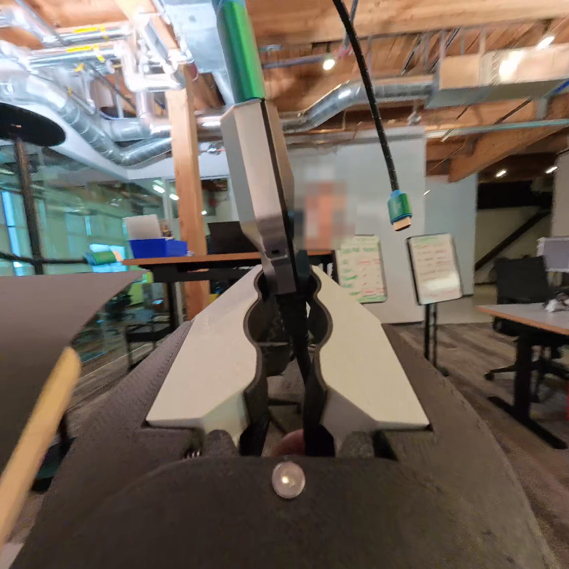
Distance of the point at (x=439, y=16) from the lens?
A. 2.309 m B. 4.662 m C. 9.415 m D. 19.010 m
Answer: A
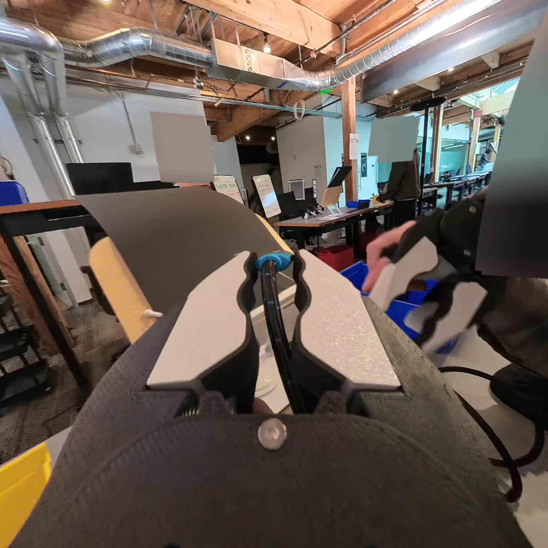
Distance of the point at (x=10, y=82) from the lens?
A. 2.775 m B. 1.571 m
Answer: A
